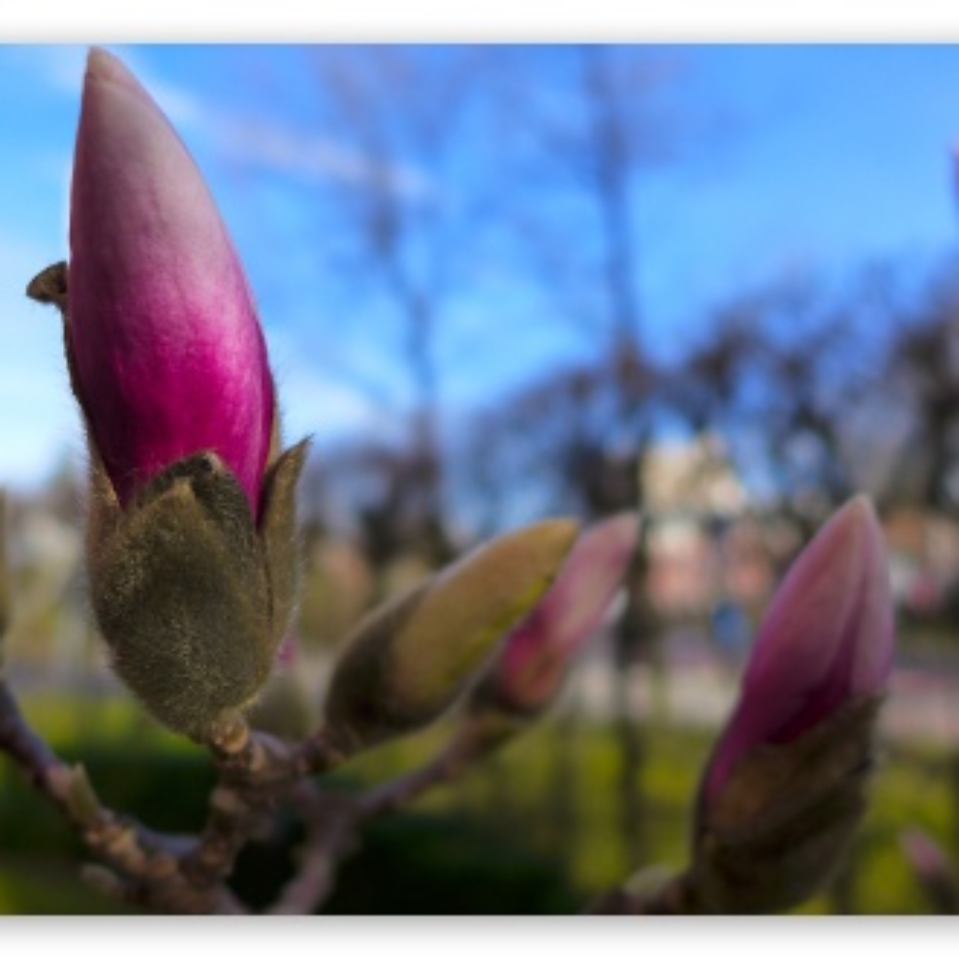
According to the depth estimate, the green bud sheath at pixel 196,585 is 0.266 metres from the camera.
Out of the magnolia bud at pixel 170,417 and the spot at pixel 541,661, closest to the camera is the magnolia bud at pixel 170,417.
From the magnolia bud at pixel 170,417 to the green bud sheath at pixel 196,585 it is 0.018 metres.
